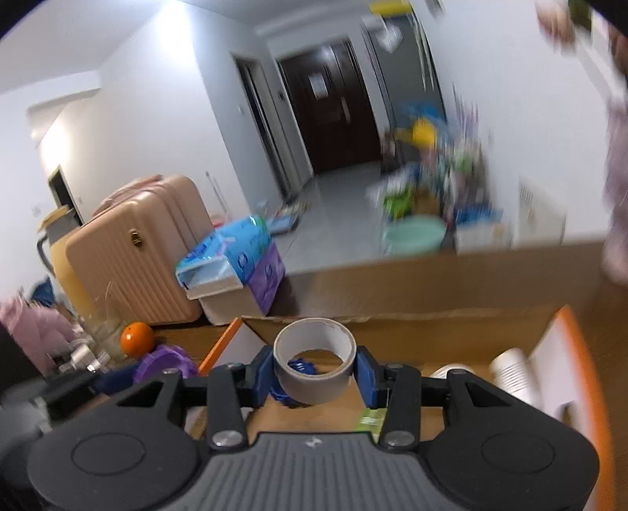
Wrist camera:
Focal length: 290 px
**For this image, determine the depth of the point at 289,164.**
3.74 m.

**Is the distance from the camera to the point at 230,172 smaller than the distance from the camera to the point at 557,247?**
No.

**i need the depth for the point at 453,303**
0.33 m.

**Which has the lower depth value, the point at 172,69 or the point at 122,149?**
The point at 172,69.

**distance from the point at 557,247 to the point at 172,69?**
3.00 m.

